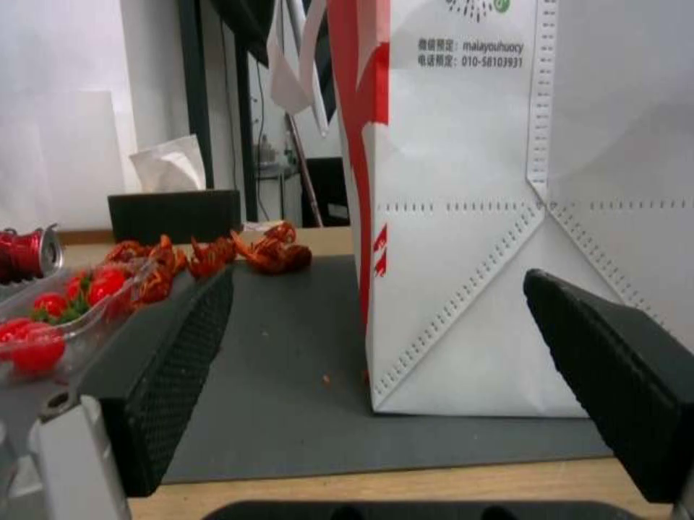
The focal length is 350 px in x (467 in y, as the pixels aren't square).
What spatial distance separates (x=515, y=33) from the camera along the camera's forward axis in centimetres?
18.7

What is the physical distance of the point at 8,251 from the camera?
48.2cm

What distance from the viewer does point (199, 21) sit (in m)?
0.874

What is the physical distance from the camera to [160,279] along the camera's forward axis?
404 millimetres

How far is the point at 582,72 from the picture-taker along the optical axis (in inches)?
7.41

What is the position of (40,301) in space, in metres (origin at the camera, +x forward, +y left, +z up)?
(0.344, 0.305, -0.034)

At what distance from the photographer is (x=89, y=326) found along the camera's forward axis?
0.958ft

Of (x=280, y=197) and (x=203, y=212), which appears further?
(x=280, y=197)

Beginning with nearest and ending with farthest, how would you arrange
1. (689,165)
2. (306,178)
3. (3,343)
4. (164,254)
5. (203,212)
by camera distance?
(689,165), (3,343), (164,254), (203,212), (306,178)

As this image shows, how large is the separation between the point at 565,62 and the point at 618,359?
15.6cm

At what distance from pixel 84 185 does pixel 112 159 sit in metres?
0.077

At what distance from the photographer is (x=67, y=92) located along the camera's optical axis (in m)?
0.743

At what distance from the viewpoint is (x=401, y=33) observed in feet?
0.609

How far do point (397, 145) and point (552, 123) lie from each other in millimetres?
88

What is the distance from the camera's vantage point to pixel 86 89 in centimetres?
74.4

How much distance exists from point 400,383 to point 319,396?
0.064 m

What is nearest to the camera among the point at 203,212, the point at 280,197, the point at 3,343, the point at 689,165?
the point at 689,165

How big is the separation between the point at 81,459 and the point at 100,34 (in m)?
0.898

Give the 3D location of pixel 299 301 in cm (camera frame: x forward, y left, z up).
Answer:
(40.1, 5.5, -3.9)

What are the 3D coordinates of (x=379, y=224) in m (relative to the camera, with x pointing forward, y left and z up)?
(0.200, -0.018, 0.014)

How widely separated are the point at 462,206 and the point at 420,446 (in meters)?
0.107

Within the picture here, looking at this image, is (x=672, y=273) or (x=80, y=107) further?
(x=80, y=107)

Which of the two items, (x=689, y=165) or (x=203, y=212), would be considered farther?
(x=203, y=212)
